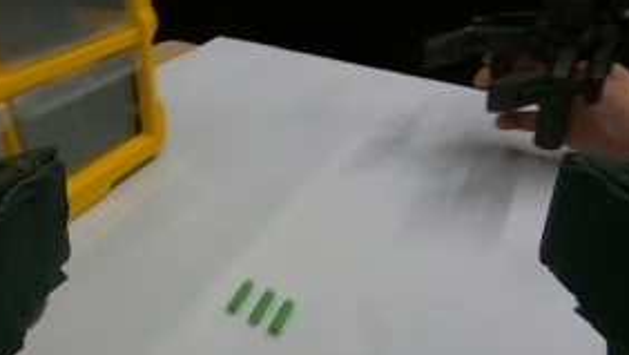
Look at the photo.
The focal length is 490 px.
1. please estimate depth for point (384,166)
Roughly 452 mm
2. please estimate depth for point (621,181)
Roughly 82 mm
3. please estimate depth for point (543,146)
Roughly 450 mm
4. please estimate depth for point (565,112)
Roughly 426 mm
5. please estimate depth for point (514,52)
Roughly 418 mm
